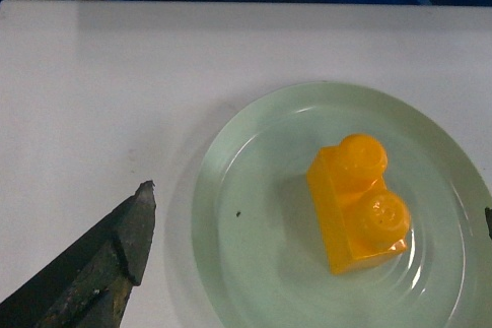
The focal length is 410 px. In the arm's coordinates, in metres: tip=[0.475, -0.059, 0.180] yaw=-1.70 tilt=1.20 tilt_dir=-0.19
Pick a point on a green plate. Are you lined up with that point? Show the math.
Green plate: at (254, 272)
Where the gripper would land if lowered straight down: (266, 326)
Gap right in the picture ≈ -0.007 m
Gap up in the picture ≈ 0.025 m
Picture right, in the arm's axes = (cos(yaw), sin(yaw)) = (cos(-1.70), sin(-1.70)) = (-0.129, -0.992)
Picture up, in the arm's axes = (-sin(yaw), cos(yaw)) = (0.992, -0.129)
Move = gap right · picture right + gap up · picture up = -0.007 · (-0.129, -0.992) + 0.025 · (0.992, -0.129) = (0.026, 0.004) m
New position = tip + move = (0.475, -0.059) + (0.026, 0.004) = (0.501, -0.055) m
Length of the move = √(0.026² + 0.004²) = 0.026 m
Lined up (within 0.02 m)? 0.026 ≥ 0.02, so no
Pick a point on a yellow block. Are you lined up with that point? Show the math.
Yellow block: at (357, 206)
Where the gripper would land if lowered straight down: (266, 326)
Gap right in the picture ≈ 0.040 m
Gap up in the picture ≈ 0.046 m
Picture right, in the arm's axes = (cos(yaw), sin(yaw)) = (cos(-1.70), sin(-1.70)) = (-0.129, -0.992)
Picture up, in the arm's axes = (-sin(yaw), cos(yaw)) = (0.992, -0.129)
Move = gap right · picture right + gap up · picture up = 0.040 · (-0.129, -0.992) + 0.046 · (0.992, -0.129) = (0.040, -0.046) m
New position = tip + move = (0.475, -0.059) + (0.040, -0.046) = (0.515, -0.105) m
Length of the move = √(0.040² + (-0.046)²) = 0.061 m
Lined up (within 0.02 m)? 0.061 ≥ 0.02, so no
